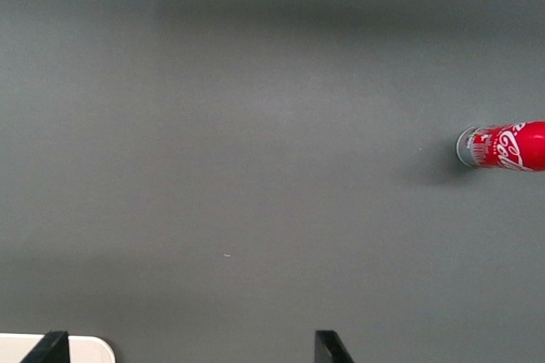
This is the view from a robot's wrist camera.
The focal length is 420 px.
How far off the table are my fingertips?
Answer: 38.8 centimeters
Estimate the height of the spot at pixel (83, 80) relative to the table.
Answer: 0.0 centimeters
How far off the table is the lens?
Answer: 53.6 centimeters
